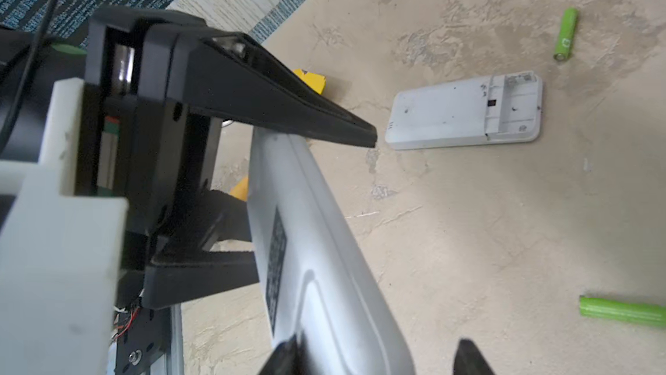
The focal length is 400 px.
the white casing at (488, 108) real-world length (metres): 0.125
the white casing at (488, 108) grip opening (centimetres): 5.3
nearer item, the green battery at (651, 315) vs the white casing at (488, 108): green battery
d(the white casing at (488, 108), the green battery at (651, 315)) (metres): 0.159
